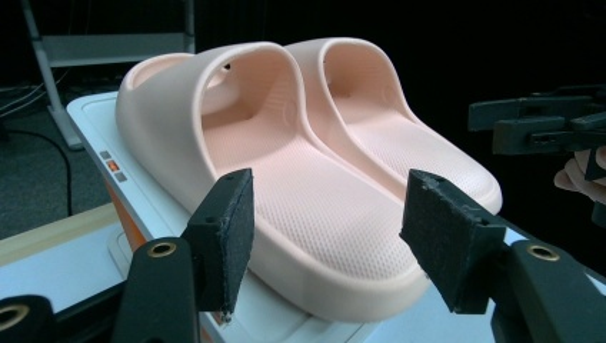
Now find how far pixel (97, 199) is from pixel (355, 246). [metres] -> About 1.395m.
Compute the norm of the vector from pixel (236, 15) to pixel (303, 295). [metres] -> That's roughly 2.301m.
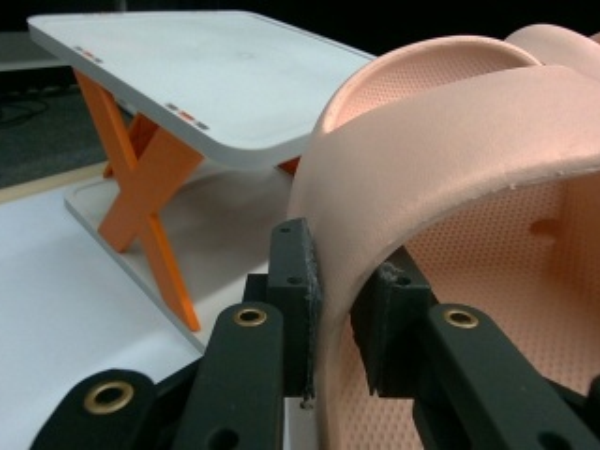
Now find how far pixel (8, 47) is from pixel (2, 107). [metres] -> About 0.375m.
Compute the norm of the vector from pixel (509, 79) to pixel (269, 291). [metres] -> That's roughly 0.073m.
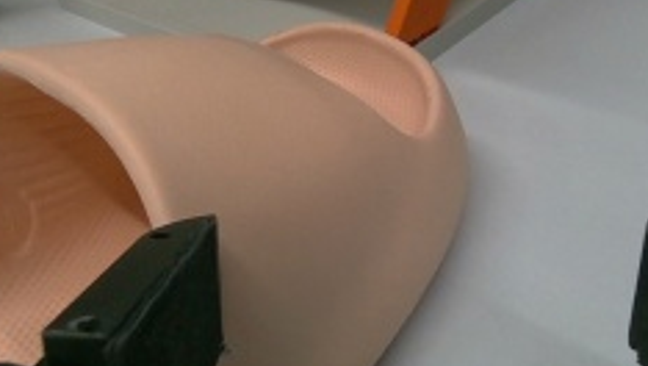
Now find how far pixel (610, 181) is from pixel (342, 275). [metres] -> About 0.118m.
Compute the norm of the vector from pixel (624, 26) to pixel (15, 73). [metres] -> That's roughly 0.265m.
